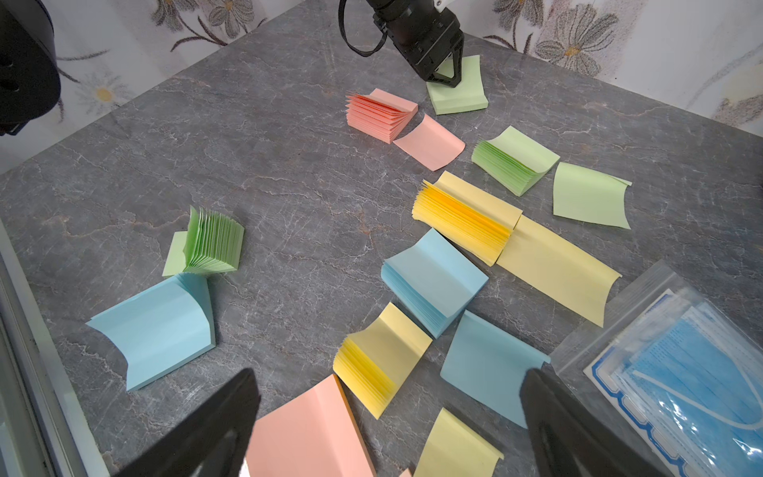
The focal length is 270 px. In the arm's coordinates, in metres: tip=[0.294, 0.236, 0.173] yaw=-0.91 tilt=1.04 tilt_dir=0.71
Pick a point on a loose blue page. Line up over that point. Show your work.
Loose blue page: pixel (487, 362)
Spot straight below the gripper: (404, 404)
Gap right in the picture ≈ 0.075 m
Gap up in the picture ≈ 0.032 m
Picture right, in the arm's axes = (cos(yaw), sin(yaw)) = (cos(-0.91), sin(-0.91)) = (0.614, -0.790)
Picture up, in the arm's axes = (-sin(yaw), cos(yaw)) = (0.790, 0.614)
Move = gap right × picture right + gap up × picture up = 0.075 × (0.614, -0.790) + 0.032 × (0.790, 0.614) = (0.071, -0.040) m
New position = tip + move = (0.294, 0.236) + (0.071, -0.040) = (0.365, 0.196) m
Length of the move = √(0.071² + (-0.040)²) = 0.081 m
Already lined up (within 0.02 m)? 0.081 ≥ 0.02, so no
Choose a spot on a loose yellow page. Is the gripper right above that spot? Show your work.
Loose yellow page: pixel (450, 450)
Spot straight below the gripper: (404, 404)
Gap right in the picture ≈ 0.036 m
Gap up in the picture ≈ -0.029 m
Picture right, in the arm's axes = (cos(yaw), sin(yaw)) = (cos(-0.91), sin(-0.91)) = (0.614, -0.790)
Picture up, in the arm's axes = (-sin(yaw), cos(yaw)) = (0.790, 0.614)
Move = gap right × picture right + gap up × picture up = 0.036 × (0.614, -0.790) + (-0.029) × (0.790, 0.614) = (-0.001, -0.046) m
New position = tip + move = (0.294, 0.236) + (-0.001, -0.046) = (0.293, 0.190) m
Length of the move = √((-0.001)² + (-0.046)²) = 0.046 m
Lined up (within 0.02 m)? 0.046 ≥ 0.02, so no
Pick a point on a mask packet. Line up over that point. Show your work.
Mask packet: pixel (680, 372)
Spot straight below the gripper: (404, 404)
Gap right in the picture ≈ 0.231 m
Gap up in the picture ≈ 0.023 m
Picture right, in the arm's axes = (cos(yaw), sin(yaw)) = (cos(-0.91), sin(-0.91)) = (0.614, -0.790)
Picture up, in the arm's axes = (-sin(yaw), cos(yaw)) = (0.790, 0.614)
Move = gap right × picture right + gap up × picture up = 0.231 × (0.614, -0.790) + 0.023 × (0.790, 0.614) = (0.160, -0.168) m
New position = tip + move = (0.294, 0.236) + (0.160, -0.168) = (0.454, 0.068) m
Length of the move = √(0.160² + (-0.168)²) = 0.232 m
Already lined up (within 0.02 m)? 0.232 ≥ 0.02, so no
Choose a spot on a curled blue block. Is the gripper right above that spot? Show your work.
Curled blue block: pixel (157, 326)
Spot straight below the gripper: (404, 404)
Gap right in the picture ≈ -0.238 m
Gap up in the picture ≈ 0.057 m
Picture right, in the arm's axes = (cos(yaw), sin(yaw)) = (cos(-0.91), sin(-0.91)) = (0.614, -0.790)
Picture up, in the arm's axes = (-sin(yaw), cos(yaw)) = (0.790, 0.614)
Move = gap right × picture right + gap up × picture up = -0.238 × (0.614, -0.790) + 0.057 × (0.790, 0.614) = (-0.101, 0.223) m
New position = tip + move = (0.294, 0.236) + (-0.101, 0.223) = (0.193, 0.459) m
Length of the move = √((-0.101)² + 0.223²) = 0.245 m
Lined up (within 0.02 m)? 0.245 ≥ 0.02, so no
